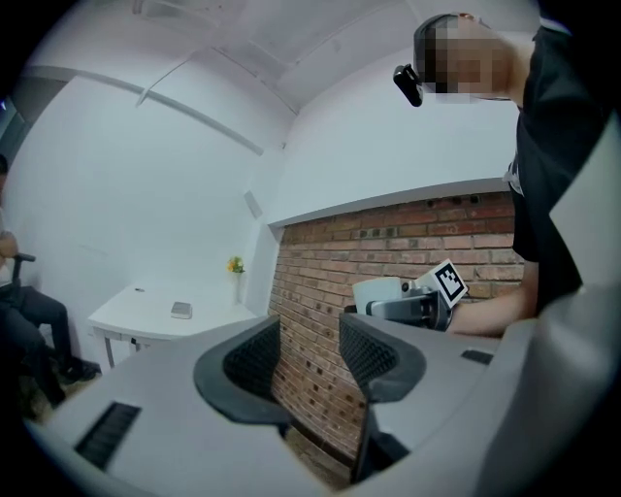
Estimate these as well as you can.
> The point at pixel (377, 293) closer than 300 mm to the lens? (Y/N)
Y
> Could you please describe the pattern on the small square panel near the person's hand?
It has a black and white blocky pattern, like a square marker code.
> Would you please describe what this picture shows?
A wide-angle view past dark gripper jaws shows a room with white walls, a brick section, a white table with yellow flowers near it, a person standing at the right and another person partly visible seated at the left.
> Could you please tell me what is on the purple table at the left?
The table is actually white.
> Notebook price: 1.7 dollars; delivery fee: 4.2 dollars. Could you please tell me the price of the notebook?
1.7 dollars
> what is distance between the point at pixel (377, 293) and the spot at pixel (411, 344)
140 mm
